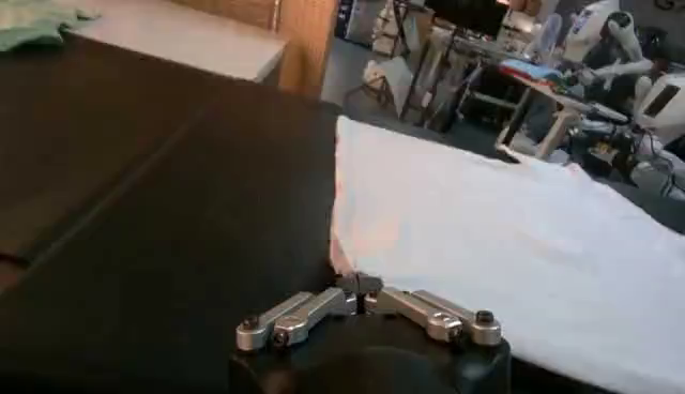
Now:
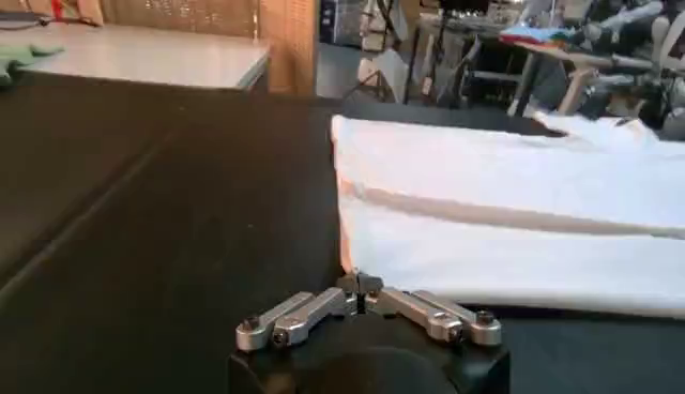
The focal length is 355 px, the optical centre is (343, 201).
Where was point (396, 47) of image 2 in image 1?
[405, 56]
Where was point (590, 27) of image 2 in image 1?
[584, 72]
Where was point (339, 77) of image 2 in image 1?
[346, 75]
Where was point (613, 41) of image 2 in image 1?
[605, 88]
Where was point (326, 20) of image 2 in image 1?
[342, 15]
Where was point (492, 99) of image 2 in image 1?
[488, 121]
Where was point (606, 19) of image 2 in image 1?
[600, 68]
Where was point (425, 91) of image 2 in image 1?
[424, 104]
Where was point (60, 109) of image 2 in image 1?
[106, 76]
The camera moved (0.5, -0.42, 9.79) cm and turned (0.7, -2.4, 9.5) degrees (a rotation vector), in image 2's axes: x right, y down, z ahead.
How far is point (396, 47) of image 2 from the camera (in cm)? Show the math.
Match in image 1: (405, 56)
Lens distortion: small
Corrected for the turn = (405, 56) rotated by (-0.7, 2.4, -9.5) degrees = (395, 51)
Parallax in y = 51 - 47 = 4 px, too small to triangulate
Depth by eye ≈ 386.0 cm
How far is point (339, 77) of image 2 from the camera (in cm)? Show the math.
Match in image 1: (346, 75)
Lens distortion: small
Corrected for the turn = (346, 75) rotated by (-0.7, 2.4, -9.5) degrees = (340, 80)
Parallax in y = 80 - 77 = 3 px, too small to triangulate
Depth by eye ≈ 427.3 cm
